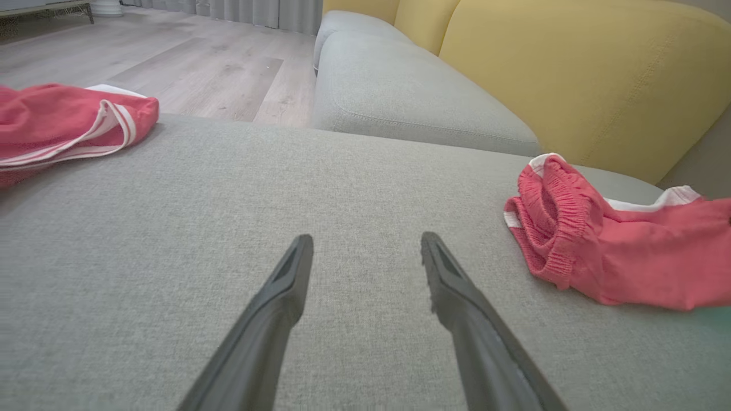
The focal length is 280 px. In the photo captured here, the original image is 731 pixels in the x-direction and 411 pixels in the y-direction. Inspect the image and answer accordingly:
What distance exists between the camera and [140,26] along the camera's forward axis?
7.145ft

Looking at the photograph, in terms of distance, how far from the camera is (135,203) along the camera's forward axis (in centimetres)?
21.8

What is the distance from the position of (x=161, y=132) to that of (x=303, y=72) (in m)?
1.890

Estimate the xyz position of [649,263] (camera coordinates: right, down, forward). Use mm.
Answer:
(231, 37, 218)

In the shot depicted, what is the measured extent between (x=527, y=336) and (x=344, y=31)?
158.2 centimetres

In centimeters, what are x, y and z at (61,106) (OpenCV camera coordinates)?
(-28.7, -10.6, 24.7)

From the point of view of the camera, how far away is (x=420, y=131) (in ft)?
2.056

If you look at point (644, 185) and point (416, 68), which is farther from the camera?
point (416, 68)

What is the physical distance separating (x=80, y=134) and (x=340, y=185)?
24.8 cm

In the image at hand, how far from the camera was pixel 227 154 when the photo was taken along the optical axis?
0.296 metres

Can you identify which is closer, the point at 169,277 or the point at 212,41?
the point at 169,277

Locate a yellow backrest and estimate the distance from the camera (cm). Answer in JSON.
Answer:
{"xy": [571, 75], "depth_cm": 68.7}

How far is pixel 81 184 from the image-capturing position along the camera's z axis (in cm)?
22.6

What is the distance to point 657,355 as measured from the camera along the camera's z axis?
0.661 ft

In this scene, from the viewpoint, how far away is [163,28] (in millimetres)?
2253

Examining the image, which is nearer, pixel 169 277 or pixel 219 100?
pixel 169 277

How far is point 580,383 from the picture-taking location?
17.5 centimetres

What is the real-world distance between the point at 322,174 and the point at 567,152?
27.07 inches
